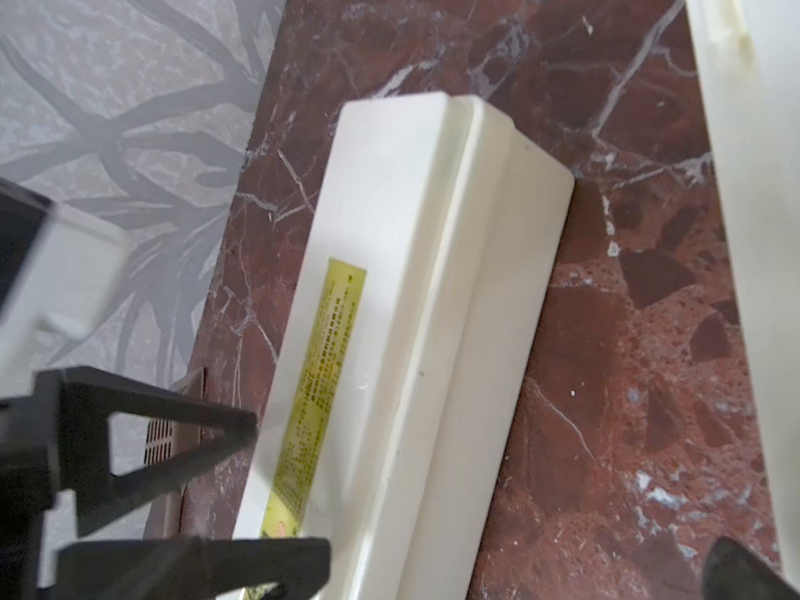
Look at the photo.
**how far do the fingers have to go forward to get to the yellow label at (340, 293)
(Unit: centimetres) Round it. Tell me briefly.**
Estimated 12 centimeters.

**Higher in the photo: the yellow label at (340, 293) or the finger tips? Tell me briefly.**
In the photo, the yellow label at (340, 293) appears higher than the finger tips.

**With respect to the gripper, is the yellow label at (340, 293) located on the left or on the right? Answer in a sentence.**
I'm going with left.

